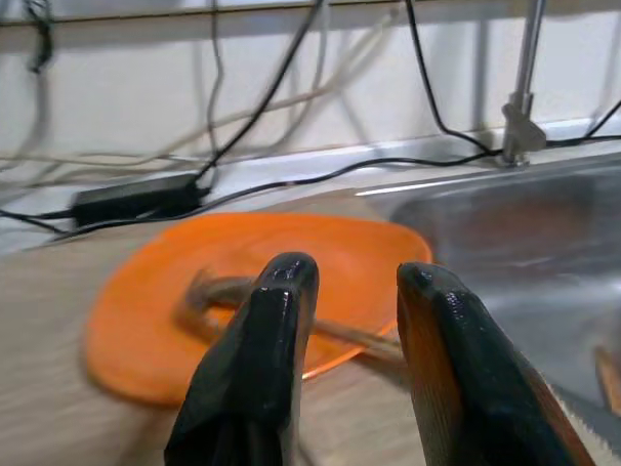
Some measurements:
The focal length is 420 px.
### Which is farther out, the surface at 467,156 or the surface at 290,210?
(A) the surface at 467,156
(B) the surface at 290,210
A

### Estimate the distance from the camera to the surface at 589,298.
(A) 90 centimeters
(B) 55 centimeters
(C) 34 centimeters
B

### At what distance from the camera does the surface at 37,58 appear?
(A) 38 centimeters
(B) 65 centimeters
A

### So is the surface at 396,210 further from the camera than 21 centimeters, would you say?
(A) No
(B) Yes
B

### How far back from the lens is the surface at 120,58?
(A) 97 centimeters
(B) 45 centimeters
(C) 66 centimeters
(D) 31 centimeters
B

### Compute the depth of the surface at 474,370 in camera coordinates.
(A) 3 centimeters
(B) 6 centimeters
B

